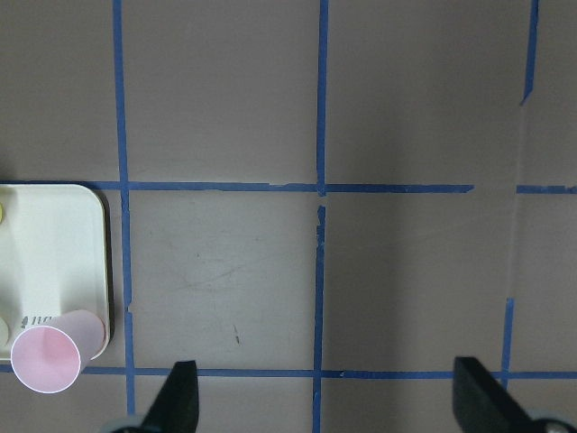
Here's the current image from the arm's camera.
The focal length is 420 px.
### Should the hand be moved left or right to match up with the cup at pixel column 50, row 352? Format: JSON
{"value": "left"}

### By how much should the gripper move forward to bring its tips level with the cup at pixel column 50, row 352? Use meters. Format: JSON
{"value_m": 0.304}

